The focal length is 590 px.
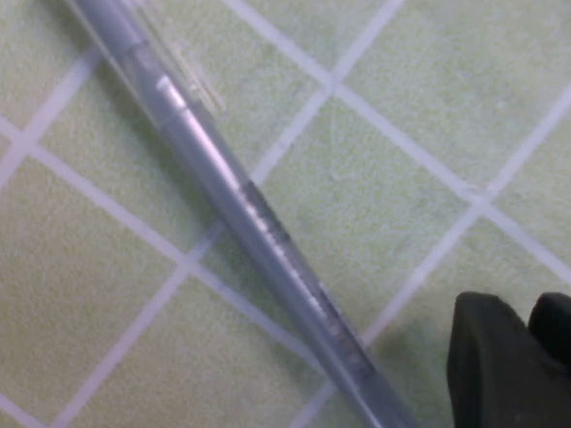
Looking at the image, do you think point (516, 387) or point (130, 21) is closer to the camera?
point (516, 387)

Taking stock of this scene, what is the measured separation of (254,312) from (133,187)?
0.036 meters

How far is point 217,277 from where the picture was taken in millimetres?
121

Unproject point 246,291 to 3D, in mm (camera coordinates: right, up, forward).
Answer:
(-8, -16, 122)

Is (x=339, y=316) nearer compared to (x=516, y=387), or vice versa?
(x=516, y=387)

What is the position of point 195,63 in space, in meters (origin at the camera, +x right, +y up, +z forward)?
(-0.017, 0.029, 0.115)

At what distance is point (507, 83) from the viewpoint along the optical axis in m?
0.114

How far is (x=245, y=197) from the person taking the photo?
0.115m

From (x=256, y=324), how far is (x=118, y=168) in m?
0.042

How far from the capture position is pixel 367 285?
11.9cm

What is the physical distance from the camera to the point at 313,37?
0.372 feet

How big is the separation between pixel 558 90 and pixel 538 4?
0.66 inches

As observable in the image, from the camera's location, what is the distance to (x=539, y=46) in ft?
0.372

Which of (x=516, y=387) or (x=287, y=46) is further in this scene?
(x=287, y=46)

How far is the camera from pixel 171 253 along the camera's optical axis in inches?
4.75

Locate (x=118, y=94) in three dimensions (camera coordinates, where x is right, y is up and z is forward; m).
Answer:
(-0.033, 0.023, 0.116)

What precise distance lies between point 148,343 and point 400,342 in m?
0.052

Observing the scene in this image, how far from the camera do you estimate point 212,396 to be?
0.402 ft

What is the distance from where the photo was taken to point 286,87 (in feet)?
0.375

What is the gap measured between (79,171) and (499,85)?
84 mm

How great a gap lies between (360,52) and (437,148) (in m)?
0.024
